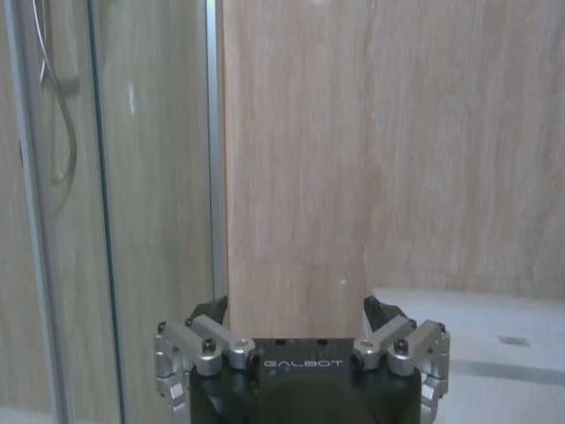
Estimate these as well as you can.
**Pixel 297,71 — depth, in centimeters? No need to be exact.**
about 68 cm

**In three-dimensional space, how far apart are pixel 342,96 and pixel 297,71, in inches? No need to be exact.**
about 5 in

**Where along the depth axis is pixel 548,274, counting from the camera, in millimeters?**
about 673 mm

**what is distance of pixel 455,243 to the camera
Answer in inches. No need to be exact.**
about 27 in

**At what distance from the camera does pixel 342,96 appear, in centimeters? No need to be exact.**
about 67 cm

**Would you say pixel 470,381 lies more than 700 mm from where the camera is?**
nope

